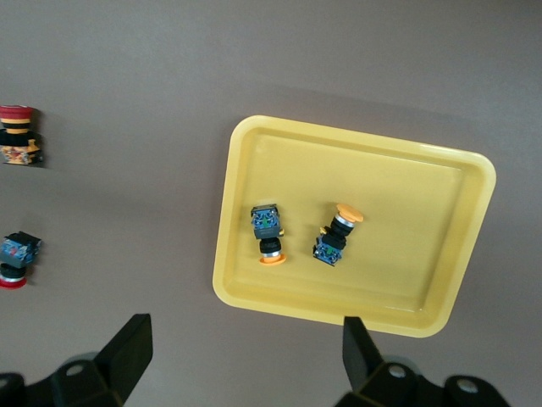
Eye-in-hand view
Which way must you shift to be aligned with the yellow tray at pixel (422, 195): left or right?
I'm going with right.

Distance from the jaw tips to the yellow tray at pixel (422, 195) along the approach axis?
That'd be 279 mm.

